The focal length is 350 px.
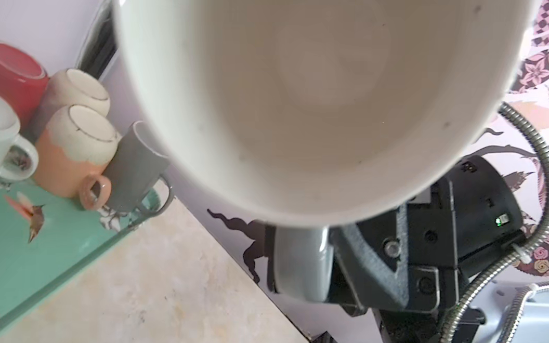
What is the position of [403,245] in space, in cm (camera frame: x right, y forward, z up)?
(6.1, 16.7, -3.3)

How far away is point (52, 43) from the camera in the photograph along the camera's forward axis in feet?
2.13

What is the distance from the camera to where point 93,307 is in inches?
15.51

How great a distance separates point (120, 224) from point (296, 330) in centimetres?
38.1

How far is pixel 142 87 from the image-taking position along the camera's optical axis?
71 millimetres

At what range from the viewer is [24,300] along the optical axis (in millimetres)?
339

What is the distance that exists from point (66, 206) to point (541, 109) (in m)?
0.74

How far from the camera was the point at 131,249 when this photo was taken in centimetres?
49.9

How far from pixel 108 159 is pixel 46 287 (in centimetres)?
17.4

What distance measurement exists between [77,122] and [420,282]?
434 mm

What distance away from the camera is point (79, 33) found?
687 millimetres

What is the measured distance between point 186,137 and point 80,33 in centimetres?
75.7

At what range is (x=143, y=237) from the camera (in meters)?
0.54

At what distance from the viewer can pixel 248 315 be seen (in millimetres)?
594

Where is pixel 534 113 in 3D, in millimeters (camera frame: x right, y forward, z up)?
(427, 594, 88)

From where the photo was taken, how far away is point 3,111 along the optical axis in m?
0.38

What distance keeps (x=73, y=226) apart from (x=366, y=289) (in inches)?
16.78

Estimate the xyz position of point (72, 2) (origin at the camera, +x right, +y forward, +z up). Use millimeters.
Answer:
(-369, 631, 287)
